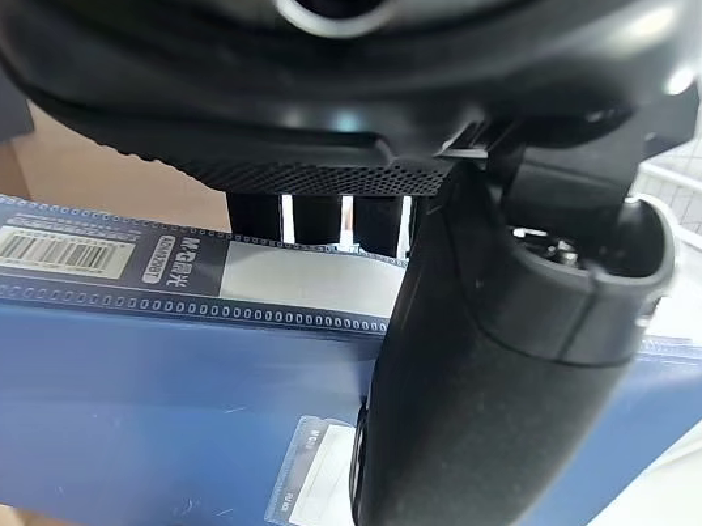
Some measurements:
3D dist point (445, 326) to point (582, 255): 2.4 cm
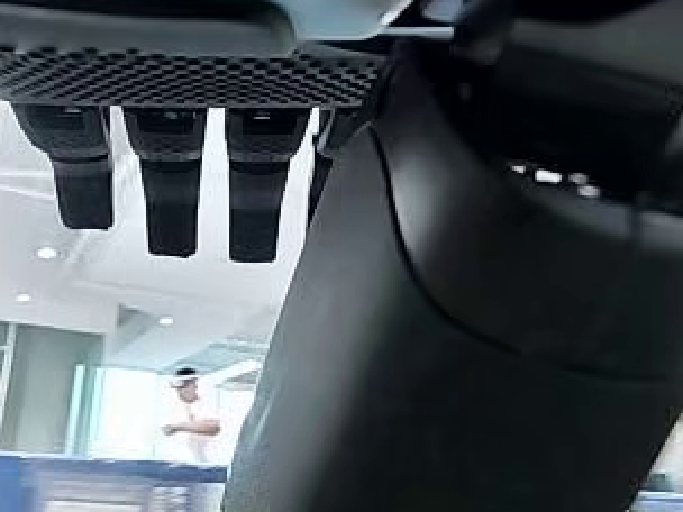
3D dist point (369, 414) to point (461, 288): 1.7 cm
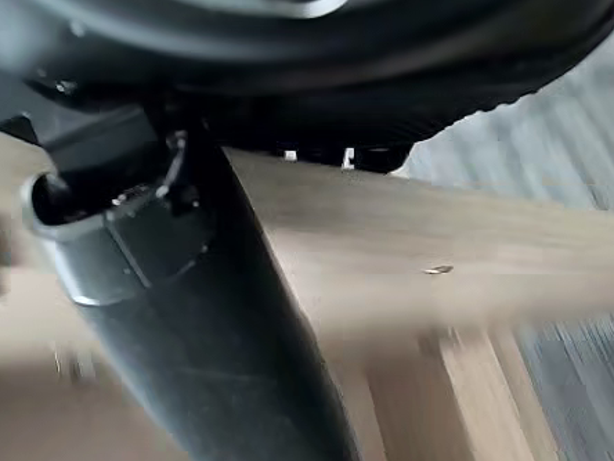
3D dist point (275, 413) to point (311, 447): 1.6 cm
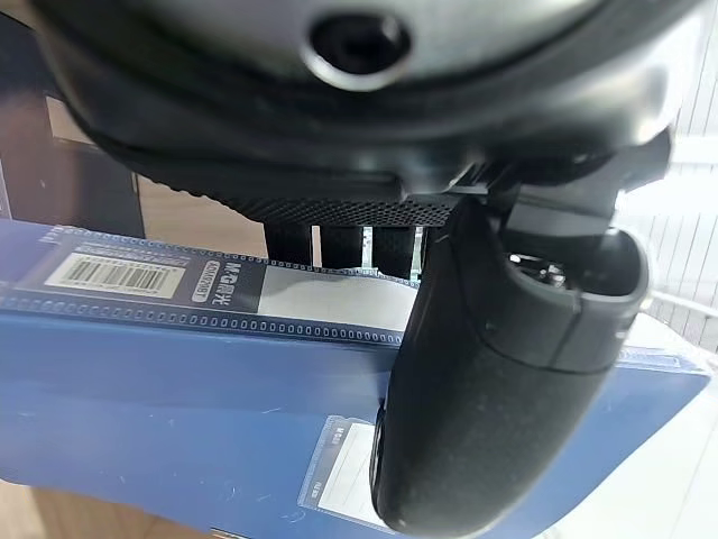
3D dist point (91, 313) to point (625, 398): 16.7 cm
